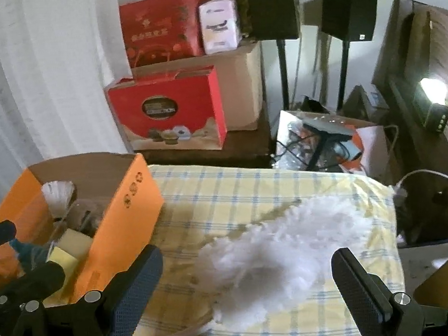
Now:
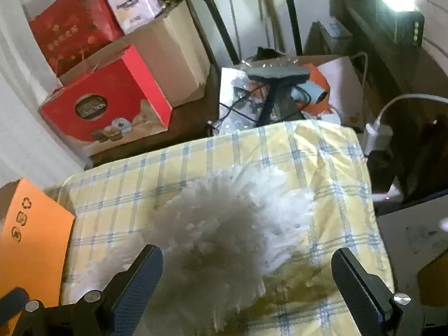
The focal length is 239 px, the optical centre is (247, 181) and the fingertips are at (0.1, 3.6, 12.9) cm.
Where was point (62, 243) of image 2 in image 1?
[153, 221]
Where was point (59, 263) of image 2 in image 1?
[148, 237]
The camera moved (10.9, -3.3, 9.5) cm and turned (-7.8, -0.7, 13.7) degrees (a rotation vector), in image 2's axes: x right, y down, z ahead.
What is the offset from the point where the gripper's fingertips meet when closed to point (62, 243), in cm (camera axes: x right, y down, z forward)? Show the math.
In image 1: (153, 221)
Lens distortion: too large to triangulate
Depth by eye ~ 21.5 cm
Right of the camera ~ -22.2 cm
Down from the camera ~ 7.4 cm
From the fingertips = (right, down, depth) - fingertips = (-22.2, 7.4, 21.5) - (0.1, 3.6, 12.9) = (-22.3, 3.8, 8.6) cm
Between the fingers? no
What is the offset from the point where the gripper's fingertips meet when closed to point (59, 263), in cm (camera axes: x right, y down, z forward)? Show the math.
In image 1: (148, 237)
Lens distortion: too large to triangulate
Depth by eye ~ 20.1 cm
Right of the camera ~ -21.9 cm
Down from the camera ~ 9.6 cm
From the fingertips = (right, down, depth) - fingertips = (-21.9, 9.6, 20.1) - (0.1, 3.6, 12.9) = (-22.0, 6.0, 7.2) cm
Between the fingers? no
